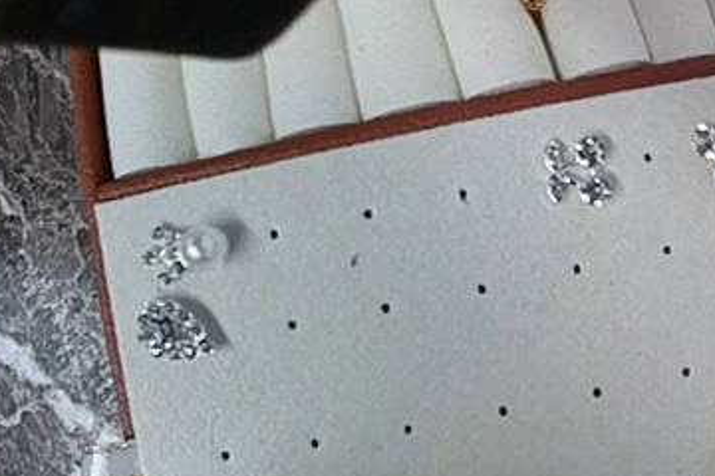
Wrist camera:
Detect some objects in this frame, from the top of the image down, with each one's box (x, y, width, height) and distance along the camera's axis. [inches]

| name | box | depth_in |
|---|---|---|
| silver crystal earring | [542, 135, 74, 73] | 3.7 |
| pearl earring | [143, 224, 87, 64] | 4.1 |
| silver crystal earring | [137, 298, 77, 63] | 4.1 |

